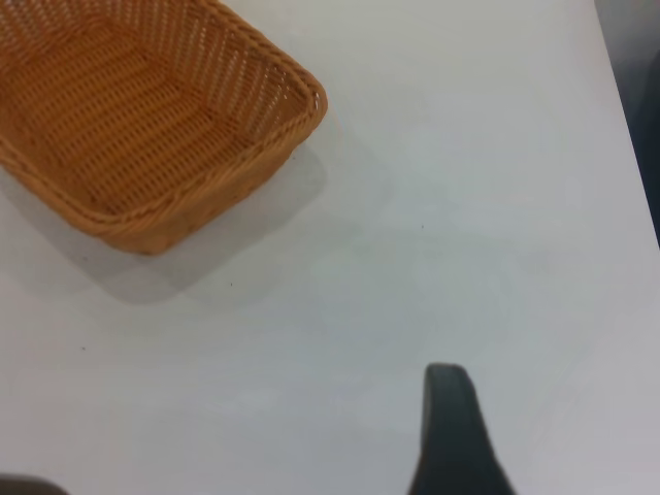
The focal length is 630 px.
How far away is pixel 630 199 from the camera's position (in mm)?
544

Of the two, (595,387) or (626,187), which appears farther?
(626,187)

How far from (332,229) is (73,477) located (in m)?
0.251

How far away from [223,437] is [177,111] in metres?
0.273

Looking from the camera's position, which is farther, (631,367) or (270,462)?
(631,367)

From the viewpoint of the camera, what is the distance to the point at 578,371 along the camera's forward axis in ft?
1.507

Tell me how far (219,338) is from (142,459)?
0.092 meters

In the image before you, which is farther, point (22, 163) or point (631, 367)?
point (631, 367)

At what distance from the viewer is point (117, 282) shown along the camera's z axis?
1.510 ft

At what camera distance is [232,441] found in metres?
0.411

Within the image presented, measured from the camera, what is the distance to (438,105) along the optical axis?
0.578m

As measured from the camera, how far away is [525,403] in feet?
1.454

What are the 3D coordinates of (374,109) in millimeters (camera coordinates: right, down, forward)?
(46, -129, 568)

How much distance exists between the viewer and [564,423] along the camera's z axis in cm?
43.9

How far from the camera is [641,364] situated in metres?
0.467

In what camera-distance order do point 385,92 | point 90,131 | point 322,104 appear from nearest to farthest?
point 322,104 → point 90,131 → point 385,92

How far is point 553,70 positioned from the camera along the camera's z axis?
0.615m

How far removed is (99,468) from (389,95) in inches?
15.34

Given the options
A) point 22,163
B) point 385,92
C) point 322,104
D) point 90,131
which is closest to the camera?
point 22,163

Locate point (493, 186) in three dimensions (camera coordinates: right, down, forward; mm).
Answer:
(144, -57, 538)

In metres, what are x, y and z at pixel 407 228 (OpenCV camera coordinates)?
(0.068, -0.020, 0.507)

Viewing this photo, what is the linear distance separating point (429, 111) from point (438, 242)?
13.9cm

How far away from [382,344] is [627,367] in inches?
7.14
